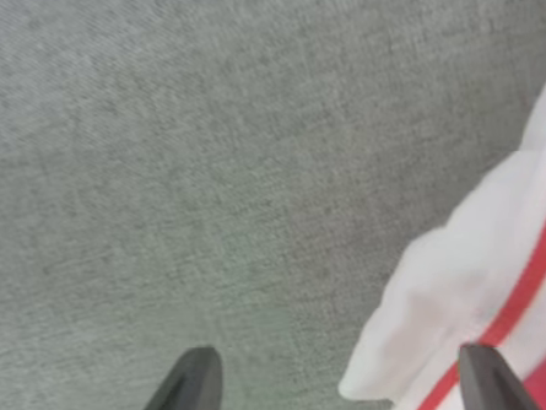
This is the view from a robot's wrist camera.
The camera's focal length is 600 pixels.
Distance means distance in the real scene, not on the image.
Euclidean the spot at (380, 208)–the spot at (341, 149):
0.016m
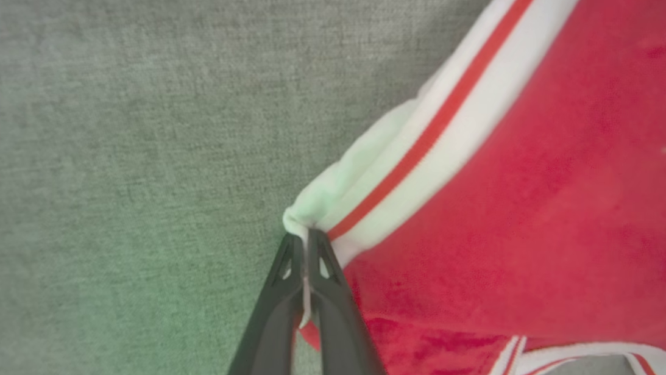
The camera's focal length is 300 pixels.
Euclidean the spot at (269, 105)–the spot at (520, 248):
0.089m
